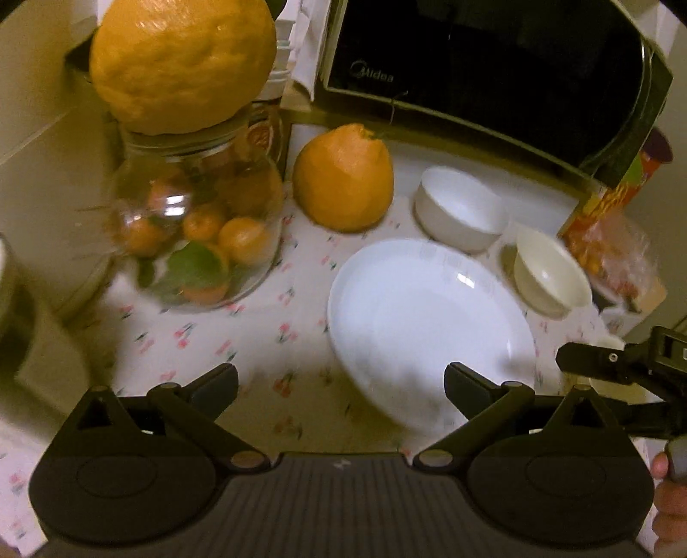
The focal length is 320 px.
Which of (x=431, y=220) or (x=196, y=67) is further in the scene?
(x=431, y=220)

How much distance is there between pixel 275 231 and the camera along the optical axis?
230mm

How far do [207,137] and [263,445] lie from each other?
0.174 metres

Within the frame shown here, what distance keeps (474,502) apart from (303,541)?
0.030m

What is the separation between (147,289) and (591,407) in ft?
0.832

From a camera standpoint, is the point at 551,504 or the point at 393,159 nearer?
the point at 551,504

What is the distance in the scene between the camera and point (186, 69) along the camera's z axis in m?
0.091

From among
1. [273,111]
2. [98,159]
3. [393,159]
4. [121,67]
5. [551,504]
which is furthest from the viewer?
[393,159]

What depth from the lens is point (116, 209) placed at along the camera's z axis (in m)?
0.148

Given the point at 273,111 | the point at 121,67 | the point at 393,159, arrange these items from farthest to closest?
the point at 393,159 > the point at 273,111 > the point at 121,67

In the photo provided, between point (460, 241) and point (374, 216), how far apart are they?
93 millimetres

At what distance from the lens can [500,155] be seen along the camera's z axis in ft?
1.154

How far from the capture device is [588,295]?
0.281 meters

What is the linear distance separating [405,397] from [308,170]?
20.1cm

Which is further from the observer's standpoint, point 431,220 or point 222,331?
point 431,220

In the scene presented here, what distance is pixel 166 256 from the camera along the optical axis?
0.181 metres

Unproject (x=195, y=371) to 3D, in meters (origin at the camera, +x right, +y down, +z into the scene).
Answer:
(-0.093, 0.051, 0.184)

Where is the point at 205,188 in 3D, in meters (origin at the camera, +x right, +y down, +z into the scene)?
(-0.083, -0.063, 0.175)

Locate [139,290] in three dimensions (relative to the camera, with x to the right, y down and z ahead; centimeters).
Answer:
(-15.1, 0.0, 20.5)

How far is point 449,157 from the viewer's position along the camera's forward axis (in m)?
0.351

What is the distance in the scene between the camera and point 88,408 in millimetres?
66

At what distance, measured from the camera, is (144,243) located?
166 millimetres

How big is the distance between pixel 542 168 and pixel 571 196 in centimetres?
8.8
